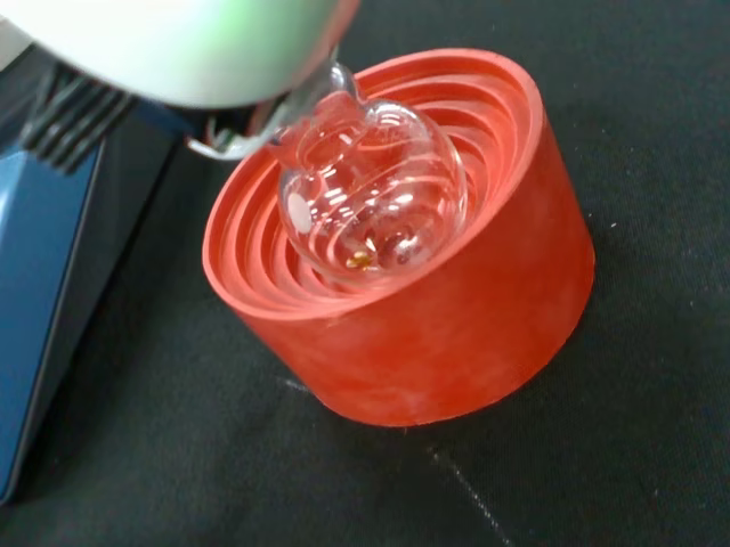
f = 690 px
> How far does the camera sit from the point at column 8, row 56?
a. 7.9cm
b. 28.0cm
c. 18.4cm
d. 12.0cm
b
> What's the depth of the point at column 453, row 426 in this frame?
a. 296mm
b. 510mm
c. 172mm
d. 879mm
c
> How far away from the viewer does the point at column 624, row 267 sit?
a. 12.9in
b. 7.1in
b
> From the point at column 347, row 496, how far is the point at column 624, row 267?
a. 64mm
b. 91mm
b
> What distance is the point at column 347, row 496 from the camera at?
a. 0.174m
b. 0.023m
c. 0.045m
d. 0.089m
a
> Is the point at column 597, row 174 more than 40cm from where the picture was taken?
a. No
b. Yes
a
